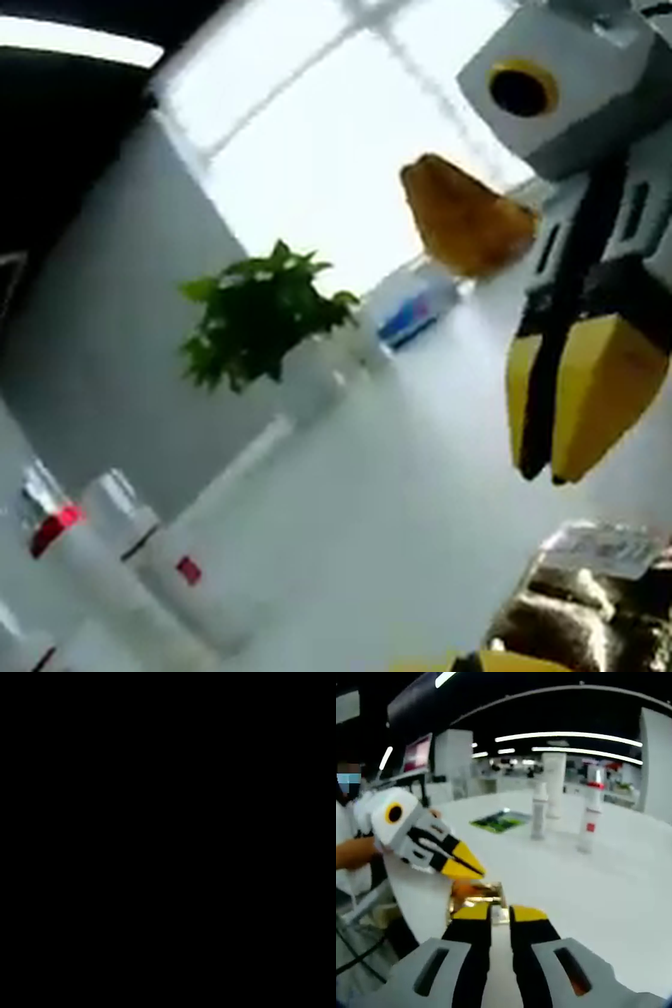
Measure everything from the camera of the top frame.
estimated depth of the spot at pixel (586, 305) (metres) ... 0.141
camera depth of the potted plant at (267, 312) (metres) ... 0.973
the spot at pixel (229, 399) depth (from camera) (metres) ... 2.785
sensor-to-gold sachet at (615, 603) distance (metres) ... 0.100
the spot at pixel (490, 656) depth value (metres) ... 0.086
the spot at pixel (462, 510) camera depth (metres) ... 0.221
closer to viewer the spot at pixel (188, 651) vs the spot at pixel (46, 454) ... spot at pixel (188, 651)
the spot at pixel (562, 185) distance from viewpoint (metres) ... 0.202
